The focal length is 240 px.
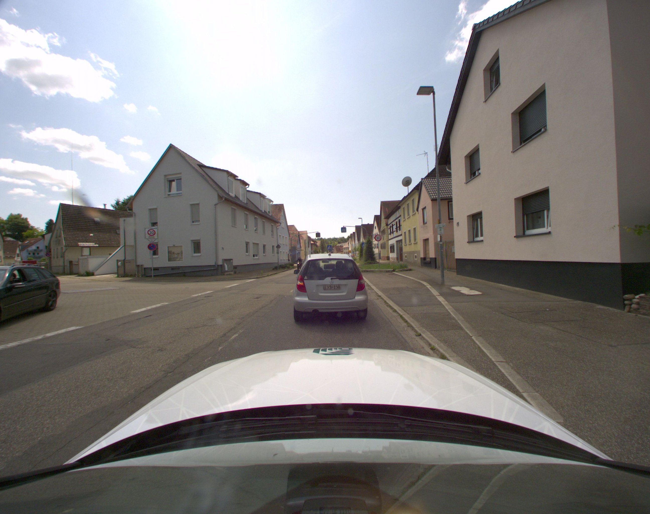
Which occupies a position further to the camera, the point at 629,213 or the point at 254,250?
the point at 254,250

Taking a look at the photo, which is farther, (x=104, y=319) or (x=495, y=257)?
(x=495, y=257)

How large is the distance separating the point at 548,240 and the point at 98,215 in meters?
50.0

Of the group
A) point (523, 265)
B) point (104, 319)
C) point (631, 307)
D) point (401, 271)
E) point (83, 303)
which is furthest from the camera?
point (401, 271)

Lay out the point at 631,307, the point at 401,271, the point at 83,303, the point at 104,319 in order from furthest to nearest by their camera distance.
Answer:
1. the point at 401,271
2. the point at 83,303
3. the point at 104,319
4. the point at 631,307

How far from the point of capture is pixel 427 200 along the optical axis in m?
19.3

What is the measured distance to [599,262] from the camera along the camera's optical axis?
17.8ft

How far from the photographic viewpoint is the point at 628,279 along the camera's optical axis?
4951 mm

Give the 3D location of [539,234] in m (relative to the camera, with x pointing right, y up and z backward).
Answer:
(6.06, 0.61, -7.04)

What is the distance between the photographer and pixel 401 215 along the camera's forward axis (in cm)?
3005

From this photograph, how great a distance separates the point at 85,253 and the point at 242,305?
38983 millimetres

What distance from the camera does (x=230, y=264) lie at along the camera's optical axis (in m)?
21.4

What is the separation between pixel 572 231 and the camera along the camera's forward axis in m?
5.99

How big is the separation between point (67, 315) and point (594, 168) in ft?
45.1

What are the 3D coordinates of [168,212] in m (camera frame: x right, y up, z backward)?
(-13.96, 3.68, -21.09)

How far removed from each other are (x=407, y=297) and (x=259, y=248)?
23248 mm

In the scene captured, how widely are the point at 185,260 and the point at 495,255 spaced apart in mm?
21806

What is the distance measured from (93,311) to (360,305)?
7961 mm

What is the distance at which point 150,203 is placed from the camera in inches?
846

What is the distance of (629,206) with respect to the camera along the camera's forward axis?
498 centimetres

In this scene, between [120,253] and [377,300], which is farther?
[120,253]

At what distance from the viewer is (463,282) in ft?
33.3

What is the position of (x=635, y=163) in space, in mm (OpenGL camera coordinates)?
(6241, 1848, -4955)
